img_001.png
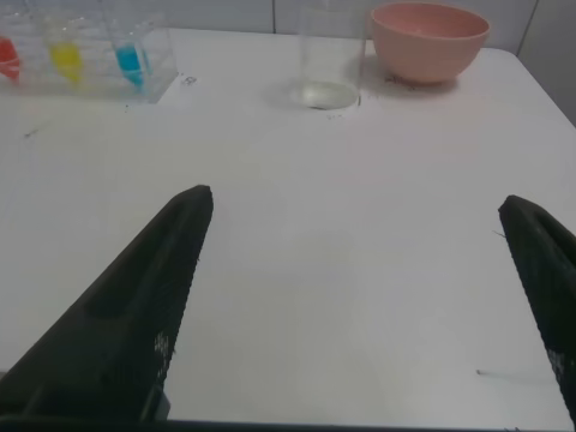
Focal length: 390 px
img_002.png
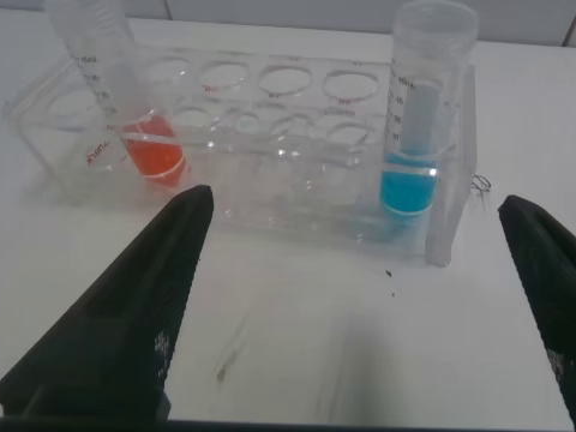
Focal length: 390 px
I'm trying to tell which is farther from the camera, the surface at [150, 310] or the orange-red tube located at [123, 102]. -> The orange-red tube located at [123, 102].
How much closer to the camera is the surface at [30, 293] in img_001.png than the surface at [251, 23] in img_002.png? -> 0.15 meters.
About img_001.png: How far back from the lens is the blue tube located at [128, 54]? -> 0.44 meters.
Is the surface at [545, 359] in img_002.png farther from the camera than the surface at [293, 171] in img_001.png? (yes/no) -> No.
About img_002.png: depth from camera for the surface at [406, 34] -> 0.14 meters.
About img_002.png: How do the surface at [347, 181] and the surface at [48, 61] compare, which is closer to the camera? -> The surface at [347, 181].
